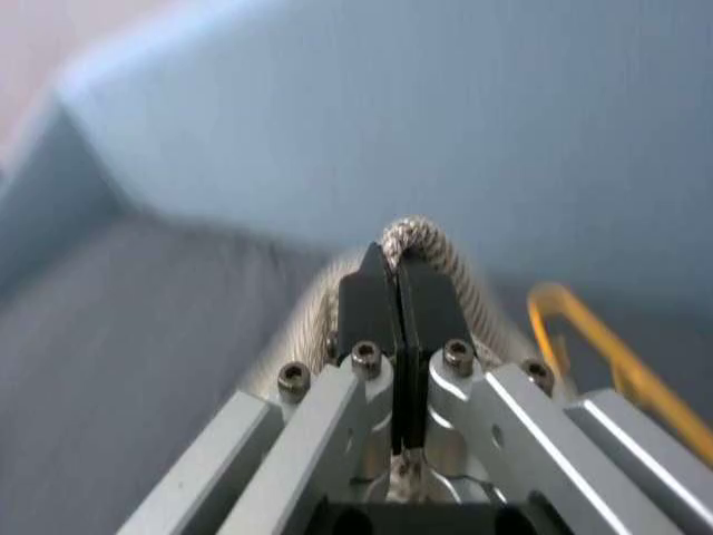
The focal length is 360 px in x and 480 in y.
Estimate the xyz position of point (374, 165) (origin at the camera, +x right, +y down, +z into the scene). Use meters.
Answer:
(0.033, -0.120, 0.556)

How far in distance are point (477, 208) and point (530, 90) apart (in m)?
0.137

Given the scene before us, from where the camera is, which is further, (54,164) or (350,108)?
(54,164)

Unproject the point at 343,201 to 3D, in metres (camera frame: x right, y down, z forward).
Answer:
(-0.016, -0.090, 0.633)

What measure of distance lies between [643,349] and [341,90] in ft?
1.441

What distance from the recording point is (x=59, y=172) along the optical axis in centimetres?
116.9

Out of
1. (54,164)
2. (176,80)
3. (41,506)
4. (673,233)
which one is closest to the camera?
(673,233)

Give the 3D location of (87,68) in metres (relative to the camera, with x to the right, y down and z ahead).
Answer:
(-0.714, -0.406, 0.961)

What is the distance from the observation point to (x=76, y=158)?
1.194 m

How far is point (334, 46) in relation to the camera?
1.627 ft

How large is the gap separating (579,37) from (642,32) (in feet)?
0.155

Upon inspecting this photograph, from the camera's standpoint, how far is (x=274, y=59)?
56.6 cm

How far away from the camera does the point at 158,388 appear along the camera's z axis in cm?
56.8

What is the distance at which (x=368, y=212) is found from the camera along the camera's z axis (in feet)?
2.005

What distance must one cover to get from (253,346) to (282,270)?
0.155 m

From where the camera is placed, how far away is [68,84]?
3.463 feet

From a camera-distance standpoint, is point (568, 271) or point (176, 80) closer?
point (568, 271)

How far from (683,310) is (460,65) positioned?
1.075 feet

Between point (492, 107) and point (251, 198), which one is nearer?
point (492, 107)

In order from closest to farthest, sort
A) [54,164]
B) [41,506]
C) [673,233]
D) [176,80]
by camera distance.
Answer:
[673,233] → [41,506] → [176,80] → [54,164]

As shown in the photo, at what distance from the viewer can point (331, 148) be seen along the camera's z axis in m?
0.588

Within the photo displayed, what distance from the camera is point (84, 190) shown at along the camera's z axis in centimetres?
122.5
